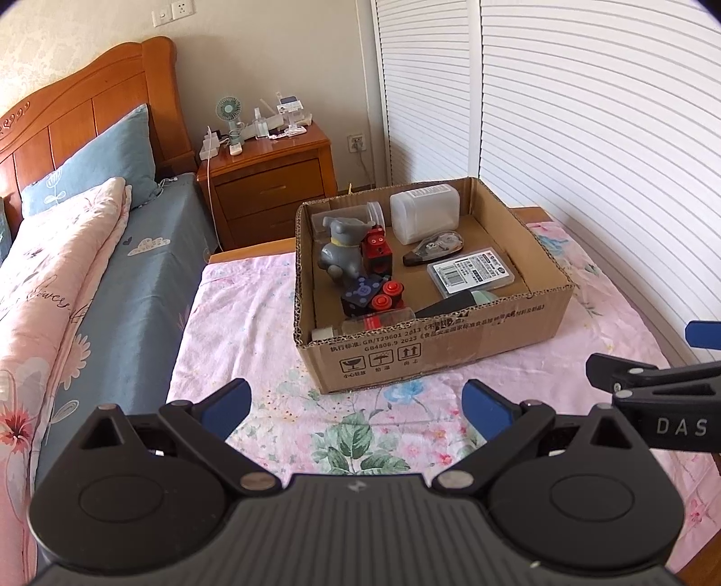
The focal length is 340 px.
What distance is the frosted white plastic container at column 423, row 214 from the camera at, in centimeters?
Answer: 40.0 centimeters
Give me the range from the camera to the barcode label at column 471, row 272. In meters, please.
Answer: 0.353 meters
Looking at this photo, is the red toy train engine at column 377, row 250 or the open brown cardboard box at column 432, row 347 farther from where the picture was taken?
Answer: the red toy train engine
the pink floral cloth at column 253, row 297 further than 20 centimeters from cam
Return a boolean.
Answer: true
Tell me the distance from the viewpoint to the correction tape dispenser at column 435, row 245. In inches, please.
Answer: 15.8 inches
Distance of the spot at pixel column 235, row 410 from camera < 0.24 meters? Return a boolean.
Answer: true
